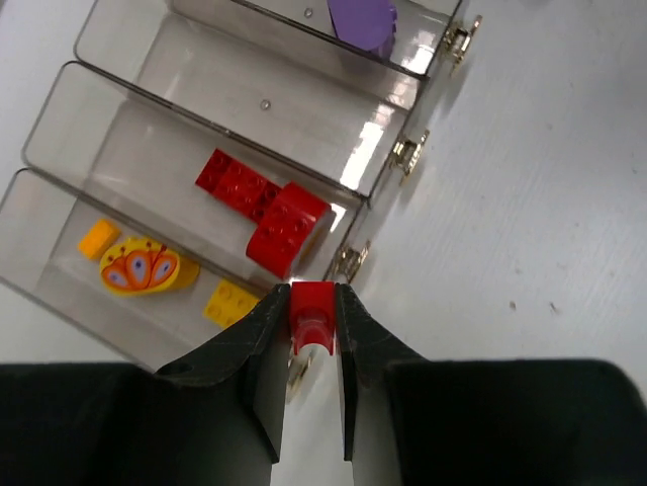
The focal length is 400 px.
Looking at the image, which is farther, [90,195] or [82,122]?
[90,195]

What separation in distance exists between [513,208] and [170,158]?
265 mm

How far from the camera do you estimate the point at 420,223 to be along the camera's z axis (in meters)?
0.289

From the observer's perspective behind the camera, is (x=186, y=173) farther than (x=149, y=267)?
Yes

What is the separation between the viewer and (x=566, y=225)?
275 millimetres

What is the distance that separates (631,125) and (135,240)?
359 mm

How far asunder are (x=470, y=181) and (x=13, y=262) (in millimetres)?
347

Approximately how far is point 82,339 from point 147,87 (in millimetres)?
214

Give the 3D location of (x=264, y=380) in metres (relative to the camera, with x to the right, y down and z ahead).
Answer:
(-0.016, 0.033, 0.099)

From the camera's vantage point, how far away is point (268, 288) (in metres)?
0.302

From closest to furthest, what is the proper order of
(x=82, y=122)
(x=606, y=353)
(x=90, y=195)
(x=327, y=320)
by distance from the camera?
(x=327, y=320) → (x=606, y=353) → (x=82, y=122) → (x=90, y=195)

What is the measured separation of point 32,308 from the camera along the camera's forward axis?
0.331m

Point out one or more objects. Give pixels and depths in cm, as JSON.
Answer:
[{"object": "purple lego", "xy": [362, 21], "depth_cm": 26.5}, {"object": "small red lego", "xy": [310, 306], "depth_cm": 14.2}]

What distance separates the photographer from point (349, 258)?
0.258m

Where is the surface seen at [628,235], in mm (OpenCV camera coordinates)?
(208, -9, 270)

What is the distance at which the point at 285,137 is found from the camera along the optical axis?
305 millimetres

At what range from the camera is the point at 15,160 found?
0.338 meters

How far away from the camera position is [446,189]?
0.287m
